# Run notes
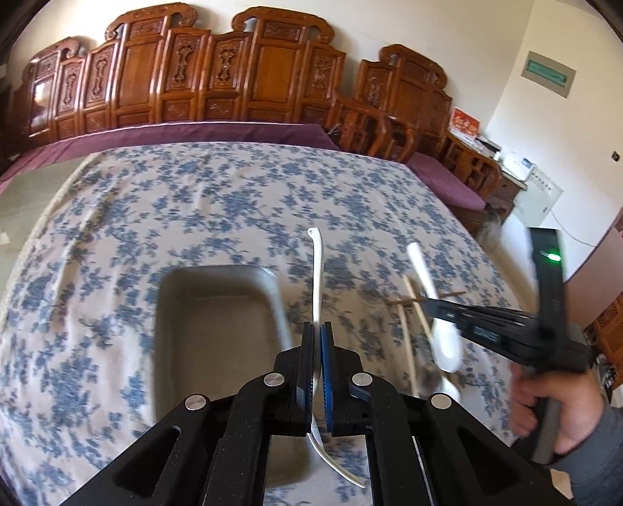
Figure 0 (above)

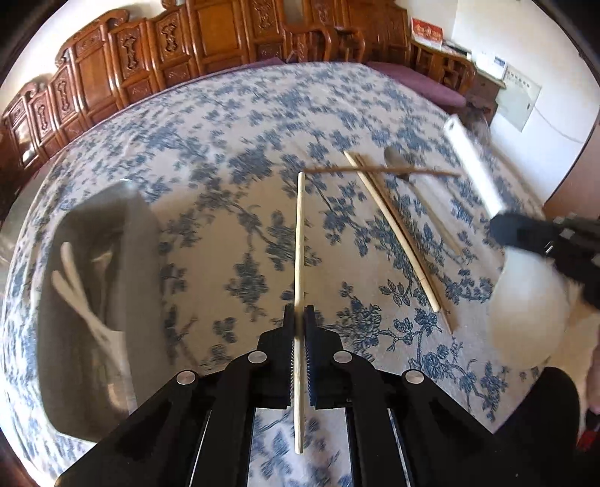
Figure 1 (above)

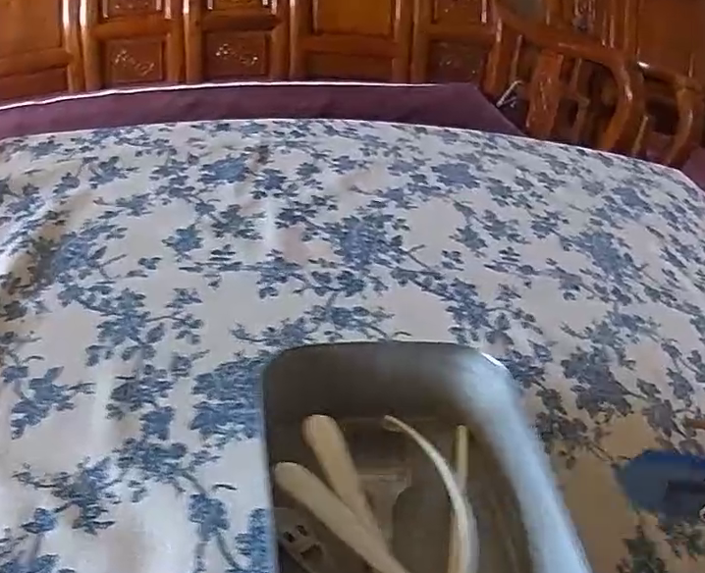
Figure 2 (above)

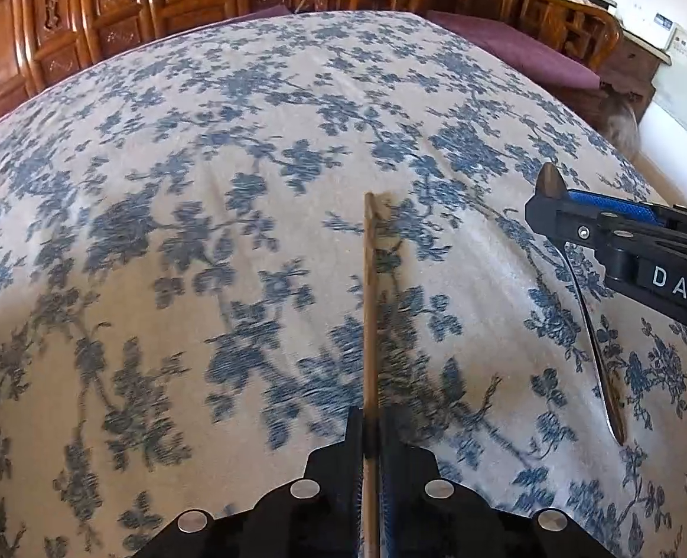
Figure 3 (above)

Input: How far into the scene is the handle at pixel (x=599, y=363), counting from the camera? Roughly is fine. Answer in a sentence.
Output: In this image, the depth of the handle at pixel (x=599, y=363) is roughly 14 centimeters.
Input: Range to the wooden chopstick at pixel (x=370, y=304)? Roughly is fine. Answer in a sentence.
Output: In this image, the depth of the wooden chopstick at pixel (x=370, y=304) is roughly 16 centimeters.
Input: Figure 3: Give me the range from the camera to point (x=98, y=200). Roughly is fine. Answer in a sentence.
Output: Point (x=98, y=200) appears at a camera distance of 20 centimeters.
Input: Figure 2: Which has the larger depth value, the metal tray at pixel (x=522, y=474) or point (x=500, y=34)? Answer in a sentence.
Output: Between the metal tray at pixel (x=522, y=474) and point (x=500, y=34), the object deeper in the scene is point (x=500, y=34).
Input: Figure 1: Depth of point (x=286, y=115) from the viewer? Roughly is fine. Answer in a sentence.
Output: Point (x=286, y=115) sits 30 centimeters from the camera.
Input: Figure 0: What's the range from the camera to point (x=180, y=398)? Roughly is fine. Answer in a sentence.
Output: Seen from the camera, point (x=180, y=398) lies at a depth of 19 centimeters.
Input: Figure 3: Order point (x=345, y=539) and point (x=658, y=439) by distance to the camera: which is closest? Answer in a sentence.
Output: Of point (x=345, y=539) and point (x=658, y=439), nearest the camera position is point (x=345, y=539).
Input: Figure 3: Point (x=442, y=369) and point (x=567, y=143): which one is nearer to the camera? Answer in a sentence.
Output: Of point (x=442, y=369) and point (x=567, y=143), the one in front from the camera's view is point (x=442, y=369).
